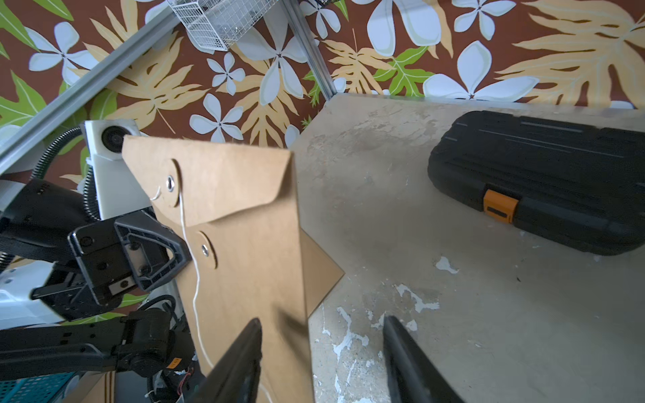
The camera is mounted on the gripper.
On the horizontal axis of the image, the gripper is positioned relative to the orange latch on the left.
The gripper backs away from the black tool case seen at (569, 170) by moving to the left.
